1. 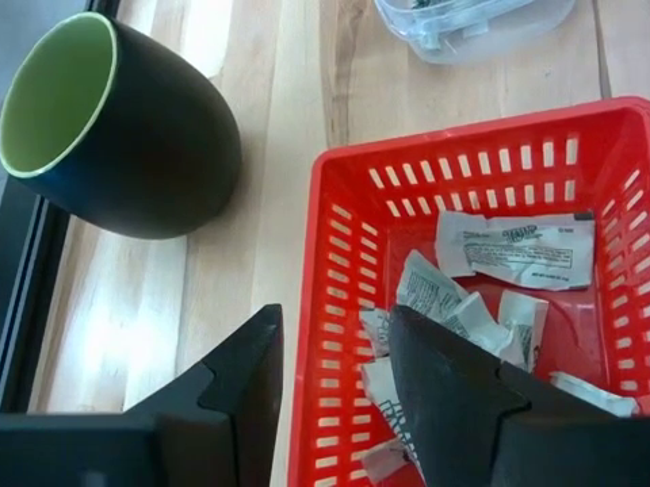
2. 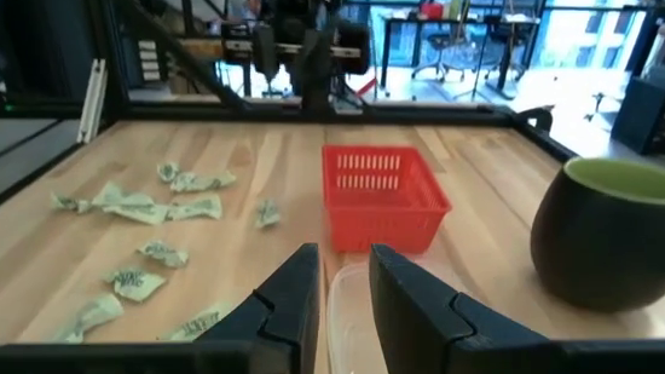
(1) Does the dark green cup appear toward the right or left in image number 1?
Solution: left
